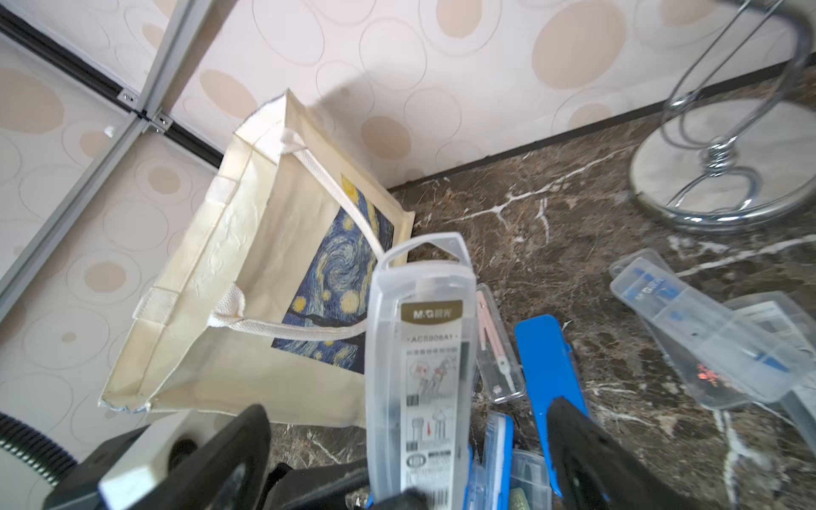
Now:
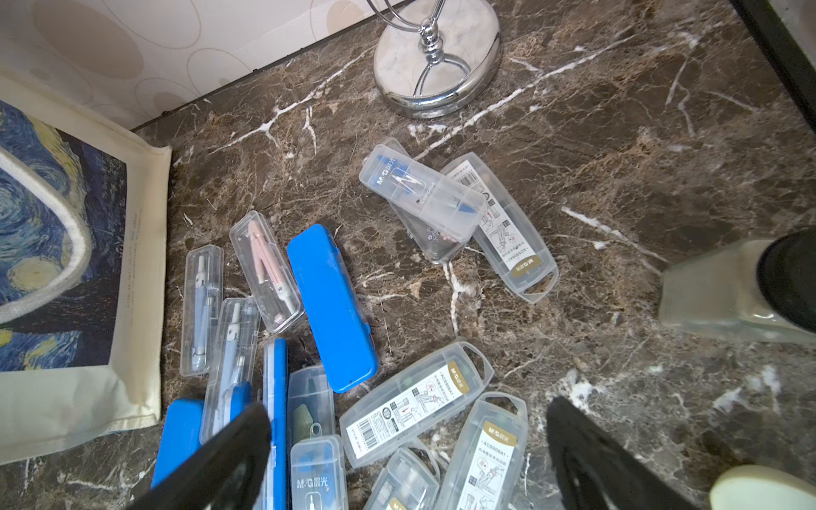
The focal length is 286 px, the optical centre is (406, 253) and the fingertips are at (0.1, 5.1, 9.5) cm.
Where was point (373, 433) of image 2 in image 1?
out of view
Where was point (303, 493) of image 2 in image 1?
out of view
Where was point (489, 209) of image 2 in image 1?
[811, 373]
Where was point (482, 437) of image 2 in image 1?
out of view
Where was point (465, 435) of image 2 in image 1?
out of view
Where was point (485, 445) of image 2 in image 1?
out of view
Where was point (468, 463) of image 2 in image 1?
out of view
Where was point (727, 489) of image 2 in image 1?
out of view
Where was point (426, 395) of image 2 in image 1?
out of view
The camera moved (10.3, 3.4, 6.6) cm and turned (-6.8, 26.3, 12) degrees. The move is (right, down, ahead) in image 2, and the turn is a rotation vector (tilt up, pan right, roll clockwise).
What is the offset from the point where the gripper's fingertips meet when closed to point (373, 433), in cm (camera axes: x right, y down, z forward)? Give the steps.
In image 1: out of view, so can't triangulate
Estimated depth ≈ 23.8 cm
Right of the camera ≈ -2.7 cm
Down from the camera ≈ 14.0 cm
From the fingertips = (right, down, depth) - fingertips = (-2.7, 14.0, 23.8) - (0.1, 5.1, 9.5) = (-2.8, 8.9, 14.3) cm
If I closed now, would that point be between the fingertips? no
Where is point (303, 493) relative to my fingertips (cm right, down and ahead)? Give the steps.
In image 1: out of view, so can't triangulate
Estimated depth ≈ 22.5 cm
Right of the camera ≈ -8.1 cm
Down from the camera ≈ 17.6 cm
From the fingertips = (right, down, depth) - fingertips = (-8.1, 17.6, 22.5) - (0.1, 5.1, 9.5) = (-8.2, 12.5, 13.0) cm
If I closed now, would that point be between the fingertips? no
